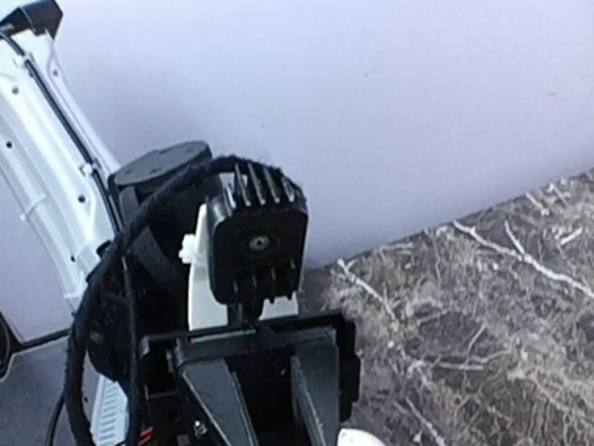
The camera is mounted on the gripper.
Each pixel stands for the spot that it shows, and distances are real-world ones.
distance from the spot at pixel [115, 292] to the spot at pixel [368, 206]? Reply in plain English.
Measured in 3D, the distance from the spot at pixel [115, 292] to the spot at pixel [368, 206] is 0.456 m.
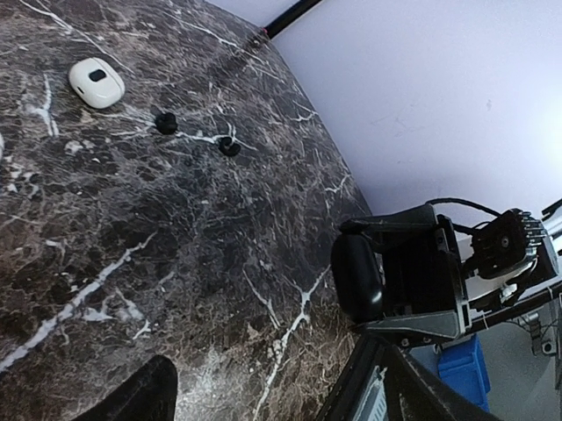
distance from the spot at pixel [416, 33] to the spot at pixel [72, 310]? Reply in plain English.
Measured in 3D, the distance from the spot at pixel [416, 33] to the spot at pixel [72, 310] is 0.847 m.
